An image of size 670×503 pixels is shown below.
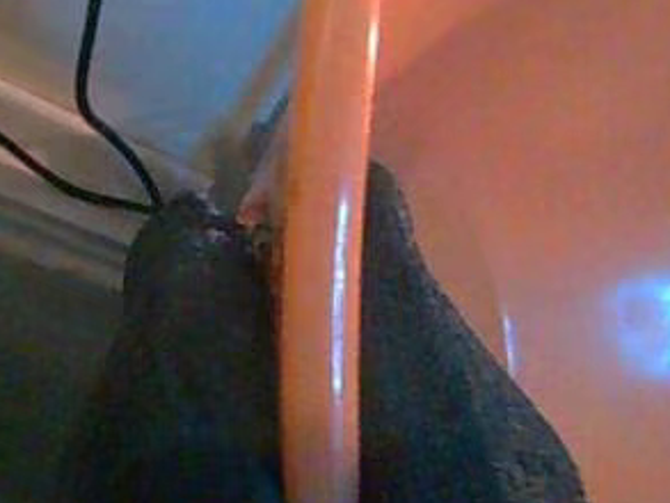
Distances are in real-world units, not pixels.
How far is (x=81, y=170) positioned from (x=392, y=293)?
0.447 m

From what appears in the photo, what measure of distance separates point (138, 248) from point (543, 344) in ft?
0.444

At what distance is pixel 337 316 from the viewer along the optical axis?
0.204 ft

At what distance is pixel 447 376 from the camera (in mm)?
66

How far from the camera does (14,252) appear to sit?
41.6 centimetres

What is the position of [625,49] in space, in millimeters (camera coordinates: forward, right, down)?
(183, 54, -38)

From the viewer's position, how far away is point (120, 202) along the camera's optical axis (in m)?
0.506

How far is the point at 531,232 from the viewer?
19.7 centimetres

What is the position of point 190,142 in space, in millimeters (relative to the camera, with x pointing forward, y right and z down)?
(527, -83, -61)

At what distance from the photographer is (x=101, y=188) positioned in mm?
502

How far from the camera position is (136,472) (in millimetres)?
60

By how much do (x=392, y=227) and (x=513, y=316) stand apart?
0.127 metres

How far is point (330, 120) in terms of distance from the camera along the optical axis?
0.062 meters

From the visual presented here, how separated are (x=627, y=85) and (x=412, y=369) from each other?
5.49 inches

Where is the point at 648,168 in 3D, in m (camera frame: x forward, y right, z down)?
(0.203, 0.063, -0.017)

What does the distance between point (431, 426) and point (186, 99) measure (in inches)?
18.41

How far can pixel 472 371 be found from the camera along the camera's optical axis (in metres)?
0.067
